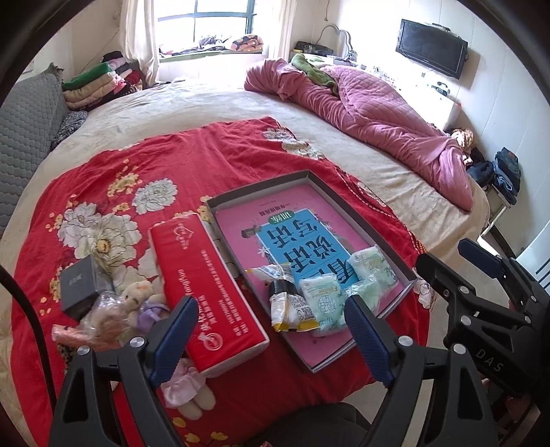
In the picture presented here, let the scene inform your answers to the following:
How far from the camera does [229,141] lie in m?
0.52

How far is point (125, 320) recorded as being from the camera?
0.643 feet

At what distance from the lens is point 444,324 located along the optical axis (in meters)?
0.77

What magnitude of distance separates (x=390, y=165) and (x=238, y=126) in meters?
0.50

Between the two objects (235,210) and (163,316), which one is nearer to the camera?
(163,316)

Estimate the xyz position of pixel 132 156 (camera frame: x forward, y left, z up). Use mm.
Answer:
(450, 382, 228)

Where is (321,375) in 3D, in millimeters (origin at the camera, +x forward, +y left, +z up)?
(225, -63, -173)

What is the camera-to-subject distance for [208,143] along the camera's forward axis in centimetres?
52.3

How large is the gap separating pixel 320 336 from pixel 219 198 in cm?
26.6

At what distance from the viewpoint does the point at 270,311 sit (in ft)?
0.80

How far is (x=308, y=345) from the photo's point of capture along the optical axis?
239 mm

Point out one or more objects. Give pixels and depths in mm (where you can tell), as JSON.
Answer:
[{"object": "pink scrunchie", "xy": [182, 382], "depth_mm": 170}, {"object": "grey tray", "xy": [257, 184], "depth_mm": 377}, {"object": "small teddy bear", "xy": [137, 296], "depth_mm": 223}, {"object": "grey padded headboard", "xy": [27, 131]}, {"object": "dark small box", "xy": [80, 285]}, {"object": "red flowered blanket", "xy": [212, 162], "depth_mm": 472}]

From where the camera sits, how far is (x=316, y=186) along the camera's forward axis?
0.42 meters

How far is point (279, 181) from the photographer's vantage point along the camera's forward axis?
40.1cm

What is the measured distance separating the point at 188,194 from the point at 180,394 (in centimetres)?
35.2

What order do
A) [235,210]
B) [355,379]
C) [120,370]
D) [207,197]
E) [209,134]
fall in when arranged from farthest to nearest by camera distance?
[209,134] > [207,197] > [235,210] > [355,379] > [120,370]

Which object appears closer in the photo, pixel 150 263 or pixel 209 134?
pixel 150 263

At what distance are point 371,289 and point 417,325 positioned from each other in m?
0.13
